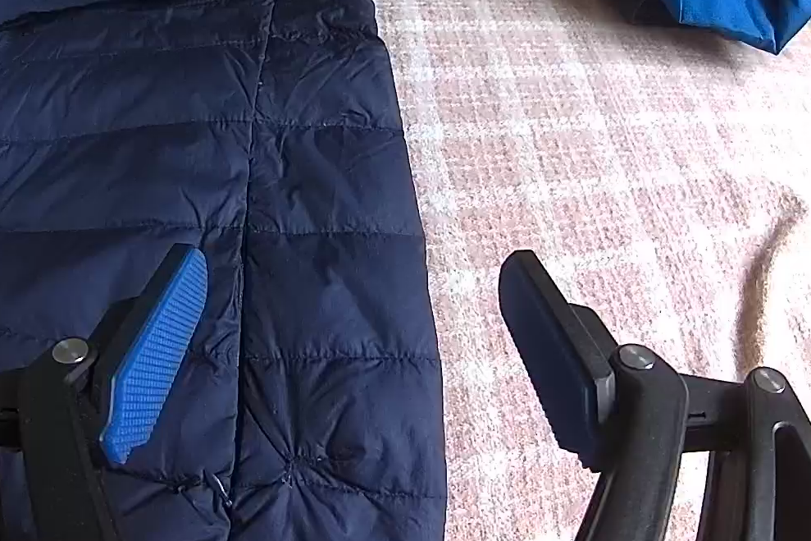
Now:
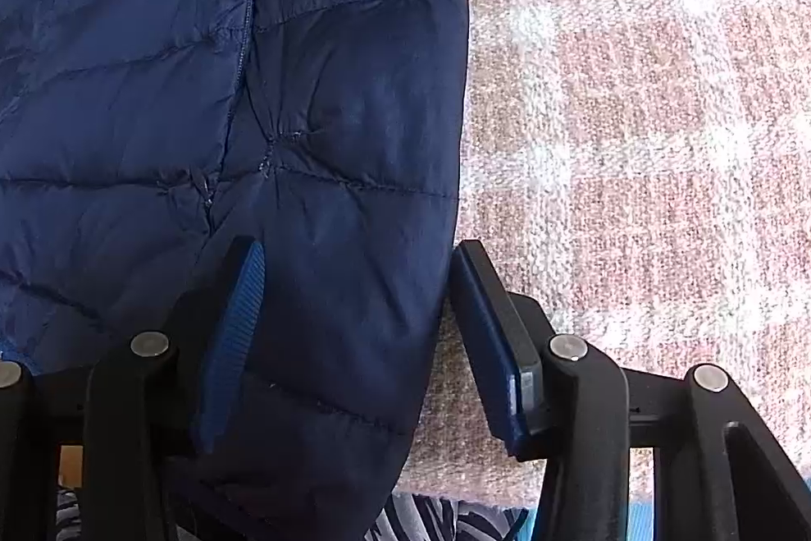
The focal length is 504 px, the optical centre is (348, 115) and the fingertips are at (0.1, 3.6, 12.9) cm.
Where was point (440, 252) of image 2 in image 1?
[440, 528]
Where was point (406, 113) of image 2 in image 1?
[413, 450]
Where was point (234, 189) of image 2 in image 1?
[257, 496]
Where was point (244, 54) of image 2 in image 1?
[239, 377]
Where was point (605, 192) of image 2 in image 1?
[527, 475]
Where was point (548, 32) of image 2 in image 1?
[488, 378]
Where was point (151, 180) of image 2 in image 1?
[152, 475]
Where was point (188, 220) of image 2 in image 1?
[209, 515]
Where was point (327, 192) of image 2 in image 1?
[350, 499]
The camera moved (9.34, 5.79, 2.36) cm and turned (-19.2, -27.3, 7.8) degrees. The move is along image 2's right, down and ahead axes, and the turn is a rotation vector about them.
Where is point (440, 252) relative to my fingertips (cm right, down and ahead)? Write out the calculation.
In image 1: (440, 528)
Lens distortion: too large to triangulate
Estimated depth ≈ 11.2 cm
Right of the camera ≈ 2.1 cm
Down from the camera ≈ 3.2 cm
From the fingertips = (right, down, depth) − fingertips = (2.1, 3.2, 11.2) − (0.1, 3.6, 12.9) = (2.0, -0.4, -1.7) cm
Between the fingers? maybe
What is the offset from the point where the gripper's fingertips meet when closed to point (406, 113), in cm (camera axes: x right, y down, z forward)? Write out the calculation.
In image 1: (413, 450)
Lens distortion: large, but it has little effect on this depth
Without the rotation = (413, 450) rotated by (19.2, 27.3, -7.8) degrees = (702, 256)
Shift in x = 702 − 406 = 296 px
Pixels from centre = 702 − 348 = 354 px
Depth = (focal length × move right − pixels from centre × move ahead) ÷ shift = (504 × 9.34 − 354 × 2.36) ÷ 296 = (4707.36 − 835.44) ÷ 296 = 3871.92 ÷ 296 = 13.1 cm
Right of the camera = (x − centre x) × depth ÷ focal length = (406 − 348) × 13.1 ÷ 504 = 1.5 cm
Down from the camera = (y − centre y) × depth ÷ focal length = (113 − 115) × 13.1 ÷ 504 = -0.1 cm
From the fingertips = (right, down, depth) − fingertips = (1.5, -0.1, 13.1) − (0.1, 3.6, 12.9) = (1.4, -3.7, 0.2) cm
Between the fingers? no
